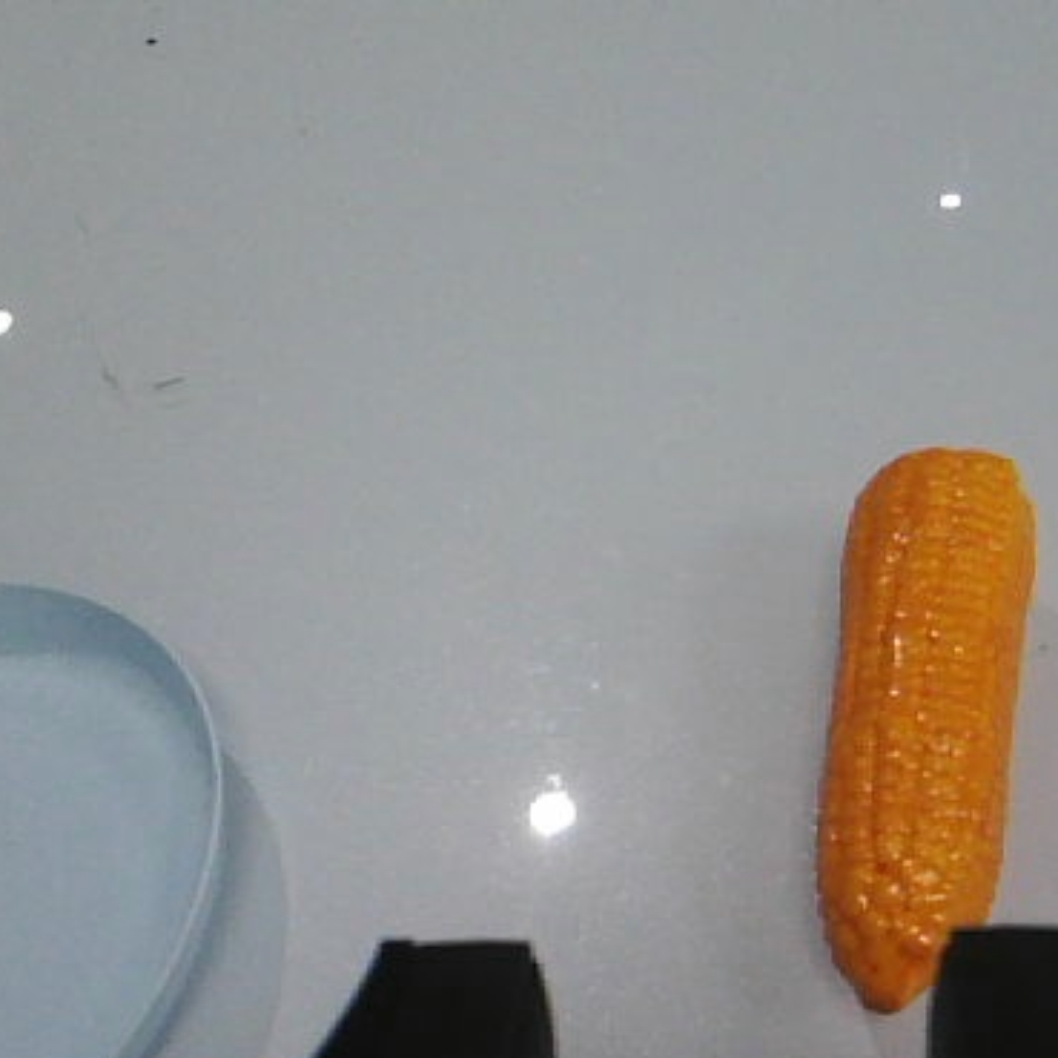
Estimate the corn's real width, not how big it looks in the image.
About 3.8 cm, judging by the image.
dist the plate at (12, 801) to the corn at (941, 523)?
My estimate is 24.4 cm.
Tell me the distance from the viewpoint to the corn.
It's 31.8 cm away.
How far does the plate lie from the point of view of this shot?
It's 36.4 cm away.
